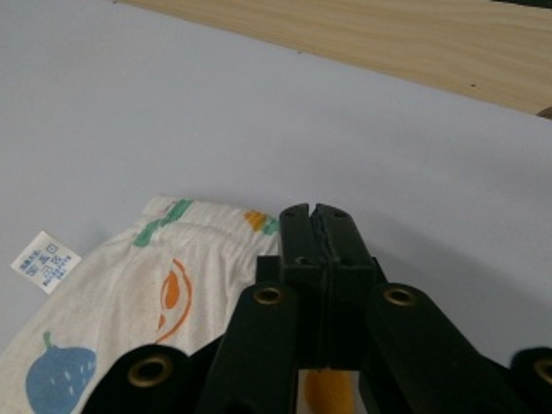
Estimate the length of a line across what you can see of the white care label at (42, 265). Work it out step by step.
Actual size ≈ 2.2 cm
Edges: (30, 279), (61, 245)
Size in pixels = √((61 - 30)² + (279 - 245)²) = 46 px
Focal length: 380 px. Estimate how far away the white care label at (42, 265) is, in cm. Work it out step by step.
Depth = focal length · actual size / size in pixels = 380 · 2.2 / 46 = 18.2 cm
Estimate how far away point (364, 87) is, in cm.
19.2
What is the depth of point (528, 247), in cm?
13.2
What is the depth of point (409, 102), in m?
0.18
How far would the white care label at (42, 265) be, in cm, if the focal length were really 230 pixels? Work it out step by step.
Depth = focal length · actual size / size in pixels = 230 · 2.2 / 46 = 11.0 cm
